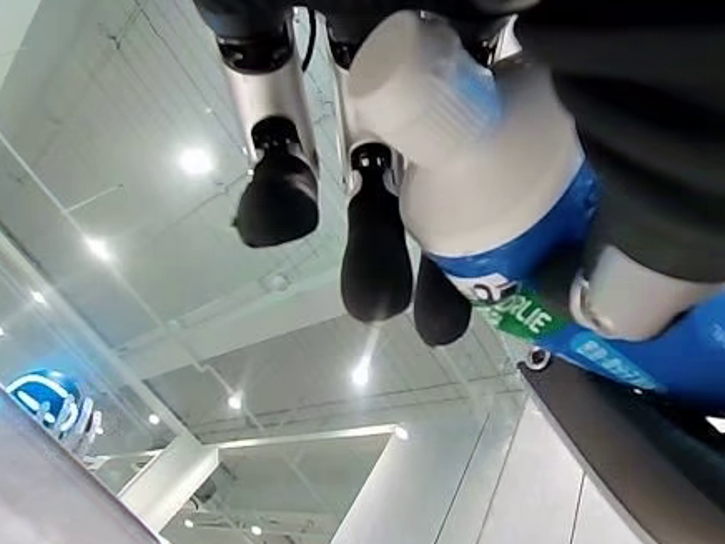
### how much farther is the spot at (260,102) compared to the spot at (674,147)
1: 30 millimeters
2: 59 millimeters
2

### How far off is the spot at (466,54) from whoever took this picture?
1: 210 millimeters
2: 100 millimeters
2

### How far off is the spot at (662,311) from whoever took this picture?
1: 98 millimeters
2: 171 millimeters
1

